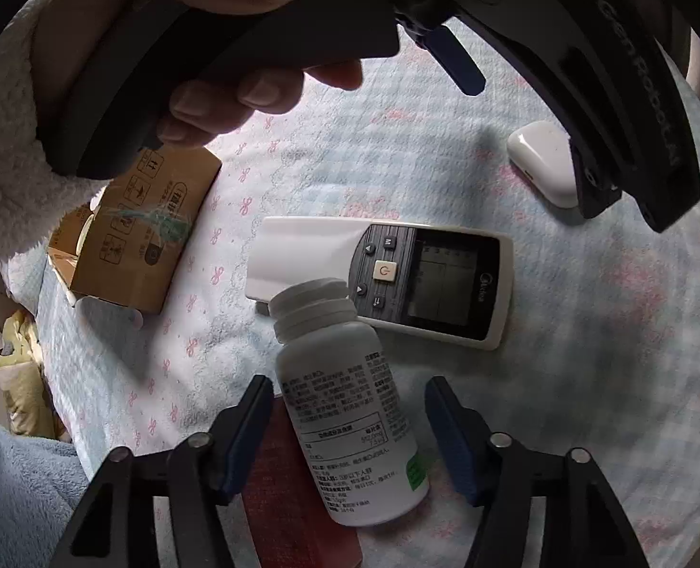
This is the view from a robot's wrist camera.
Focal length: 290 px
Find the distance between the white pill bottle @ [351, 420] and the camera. 3.7 inches, roughly.
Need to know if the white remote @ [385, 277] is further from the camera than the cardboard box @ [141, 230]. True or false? False
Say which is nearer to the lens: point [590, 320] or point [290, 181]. Pretty sure it's point [590, 320].
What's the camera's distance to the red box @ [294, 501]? Its depth is about 3.9 inches.
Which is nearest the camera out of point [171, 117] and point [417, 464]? Going with point [171, 117].
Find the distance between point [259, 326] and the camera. I'd estimate 6.9 inches.
